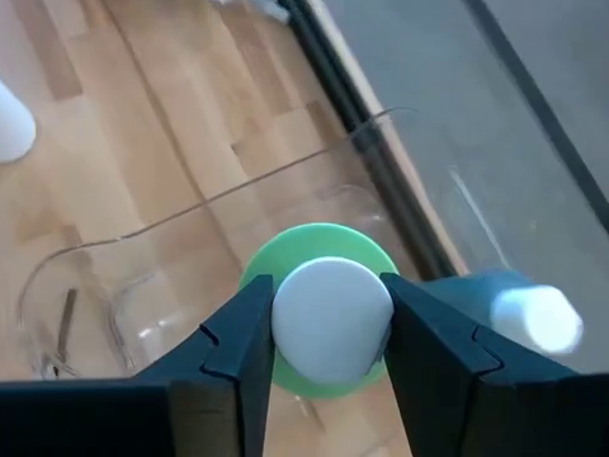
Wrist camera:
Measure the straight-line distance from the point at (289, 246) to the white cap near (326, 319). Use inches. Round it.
1
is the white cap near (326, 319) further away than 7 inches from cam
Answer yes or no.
No.
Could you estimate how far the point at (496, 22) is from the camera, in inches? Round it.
60
